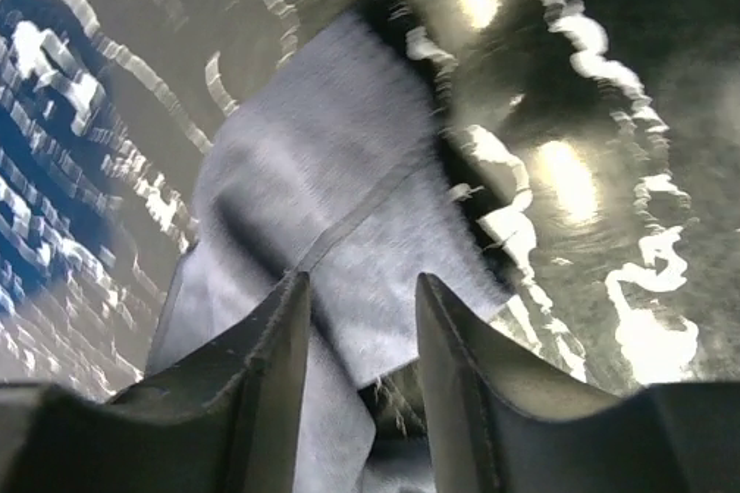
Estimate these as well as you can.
Estimate the left/right move needed to align the gripper with the grey towel seen at (351, 97).
=> left: 0.3cm
How far in front of the tool tip does the grey towel seen at (351, 97) sit along the tool axis, ignoring sideways offset?
=> 4.9cm
